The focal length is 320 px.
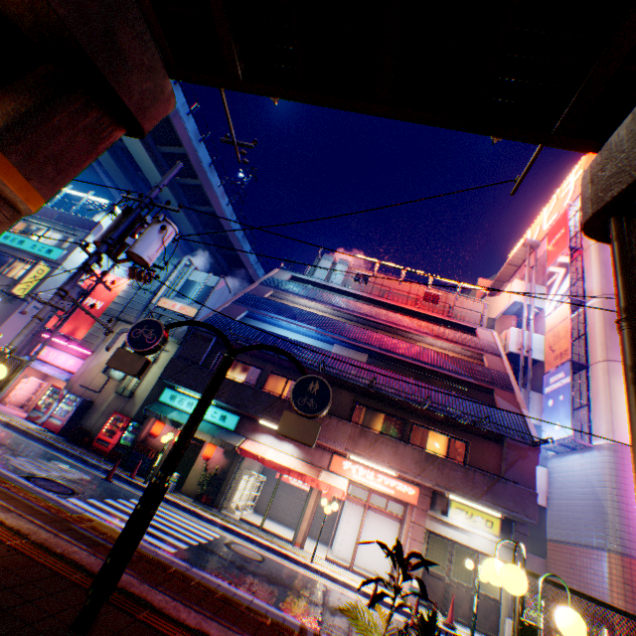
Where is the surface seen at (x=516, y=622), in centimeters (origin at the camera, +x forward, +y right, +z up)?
(443, 276, -425)

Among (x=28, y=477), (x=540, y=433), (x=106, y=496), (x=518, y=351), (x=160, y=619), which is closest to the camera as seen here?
(x=160, y=619)

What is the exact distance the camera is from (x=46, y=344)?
17359 mm

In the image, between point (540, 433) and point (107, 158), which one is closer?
point (540, 433)

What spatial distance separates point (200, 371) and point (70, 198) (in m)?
49.1

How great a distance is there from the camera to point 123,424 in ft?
55.1

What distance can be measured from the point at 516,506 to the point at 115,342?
75.3 feet

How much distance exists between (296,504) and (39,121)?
20.6m

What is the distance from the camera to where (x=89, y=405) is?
59.2ft

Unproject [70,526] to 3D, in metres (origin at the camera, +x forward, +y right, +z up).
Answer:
(5.90, -4.60, -3.86)

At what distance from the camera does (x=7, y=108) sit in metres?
5.85

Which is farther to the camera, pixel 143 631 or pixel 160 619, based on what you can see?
pixel 160 619

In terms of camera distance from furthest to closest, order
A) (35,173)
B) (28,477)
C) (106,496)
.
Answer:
(106,496) → (28,477) → (35,173)

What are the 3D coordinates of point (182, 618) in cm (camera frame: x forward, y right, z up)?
(392, -167, -371)

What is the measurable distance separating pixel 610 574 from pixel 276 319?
62.7ft

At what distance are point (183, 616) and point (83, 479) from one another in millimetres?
9332

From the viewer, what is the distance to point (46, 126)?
6.22 m

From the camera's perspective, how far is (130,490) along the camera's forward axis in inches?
475

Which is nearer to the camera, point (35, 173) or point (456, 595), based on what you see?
point (35, 173)

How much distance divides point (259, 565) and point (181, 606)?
6.35 metres

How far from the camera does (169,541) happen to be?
8.21 metres

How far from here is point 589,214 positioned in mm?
5648

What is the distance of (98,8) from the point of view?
5988 mm
